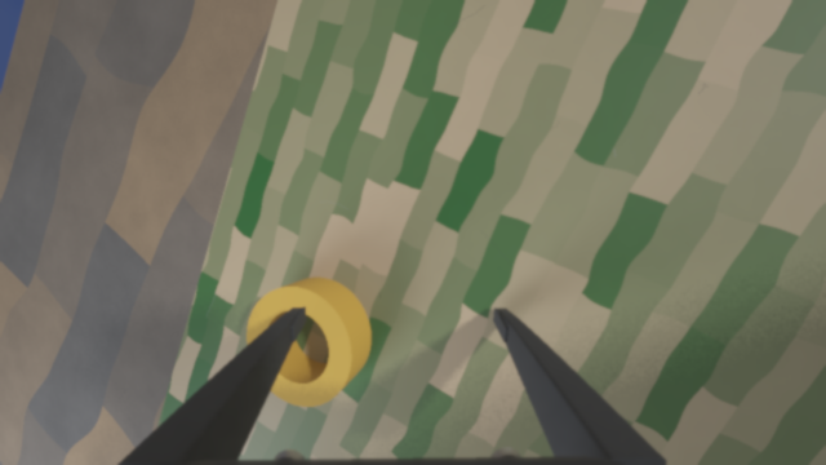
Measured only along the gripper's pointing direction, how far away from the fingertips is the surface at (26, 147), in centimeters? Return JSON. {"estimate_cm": 11.4}
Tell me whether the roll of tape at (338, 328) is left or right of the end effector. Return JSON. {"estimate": "left"}
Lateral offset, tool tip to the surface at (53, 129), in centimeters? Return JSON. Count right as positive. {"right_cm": -21.8}
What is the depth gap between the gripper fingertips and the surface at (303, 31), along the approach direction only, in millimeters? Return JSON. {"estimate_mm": 52}
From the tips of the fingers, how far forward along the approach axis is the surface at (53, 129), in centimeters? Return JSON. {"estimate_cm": 10.6}
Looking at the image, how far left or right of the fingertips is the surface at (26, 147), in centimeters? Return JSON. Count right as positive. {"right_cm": -24.6}
